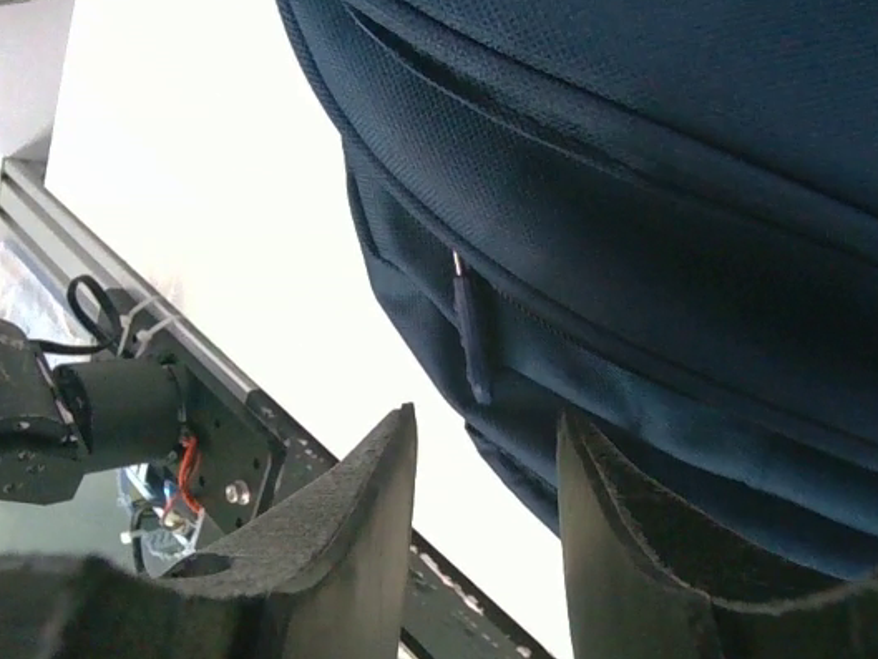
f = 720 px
With respect to the gripper tips, the lateral displacement of the bag at (769,186) is 4.1 cm to the right.
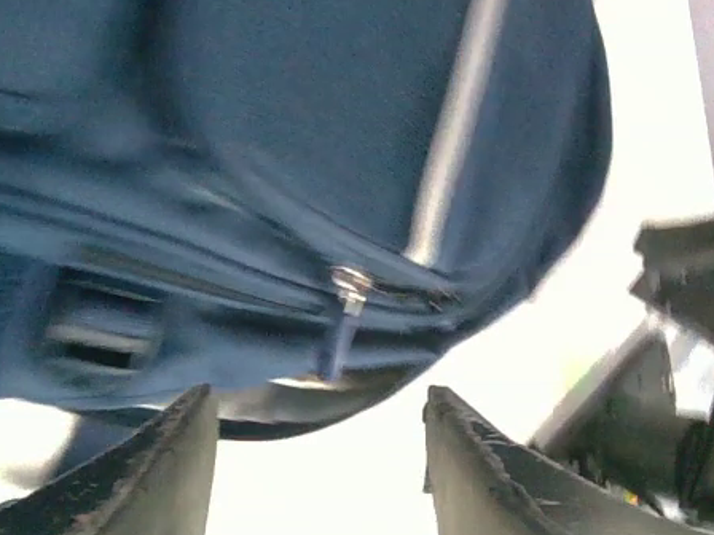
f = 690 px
With respect to the gripper tips, the lateral displacement of the bag at (161,166) is 4.0 cm to the left.
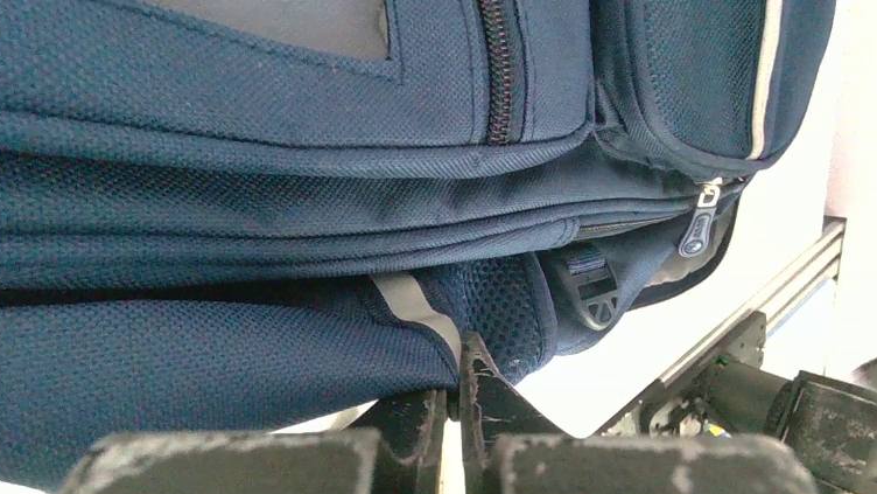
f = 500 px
With respect to the gripper tips, the lateral displacement of the bag at (299,189) is 3.2 cm to the left.
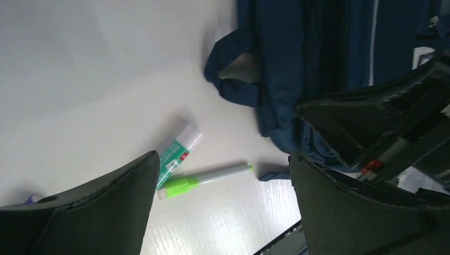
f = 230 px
With respect to the gripper tips, the lateral displacement of the bag strap at (239,91) is 1.5 cm to the right.
